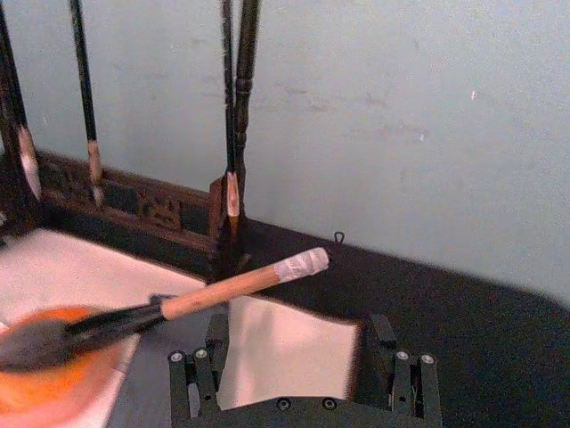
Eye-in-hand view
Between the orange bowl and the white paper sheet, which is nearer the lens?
The orange bowl.

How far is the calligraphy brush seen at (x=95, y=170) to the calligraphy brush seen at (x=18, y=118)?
9.0 centimeters.

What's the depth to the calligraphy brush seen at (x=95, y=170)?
32.4 centimeters.

